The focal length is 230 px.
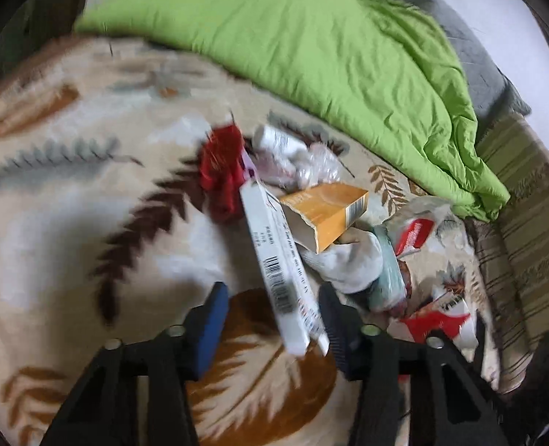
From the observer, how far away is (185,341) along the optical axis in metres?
0.07

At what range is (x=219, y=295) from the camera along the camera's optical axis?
0.330 ft

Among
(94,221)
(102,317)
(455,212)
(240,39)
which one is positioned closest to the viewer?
(102,317)

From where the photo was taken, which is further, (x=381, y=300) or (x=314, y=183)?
(x=314, y=183)

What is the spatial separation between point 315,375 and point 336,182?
18.4cm

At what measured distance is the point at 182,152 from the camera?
0.18m

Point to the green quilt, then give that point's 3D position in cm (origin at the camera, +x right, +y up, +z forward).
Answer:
[347, 59], at (14.9, 33.4, 35.0)

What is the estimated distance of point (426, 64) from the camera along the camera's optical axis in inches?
15.53

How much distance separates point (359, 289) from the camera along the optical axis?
17.5 cm

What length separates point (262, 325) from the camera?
147mm

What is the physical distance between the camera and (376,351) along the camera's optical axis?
0.190 ft

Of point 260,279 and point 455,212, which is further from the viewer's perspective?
point 455,212

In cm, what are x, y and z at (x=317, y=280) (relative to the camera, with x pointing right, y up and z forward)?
(3.8, -5.0, 19.0)

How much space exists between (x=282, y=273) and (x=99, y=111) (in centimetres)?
25.0

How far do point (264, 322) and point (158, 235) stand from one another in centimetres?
9.7

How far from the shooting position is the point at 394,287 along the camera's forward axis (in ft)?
0.55

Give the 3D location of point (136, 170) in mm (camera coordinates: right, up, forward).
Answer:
(-110, 43, 152)

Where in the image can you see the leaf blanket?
[74, 212]

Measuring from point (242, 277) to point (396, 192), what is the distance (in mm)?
327
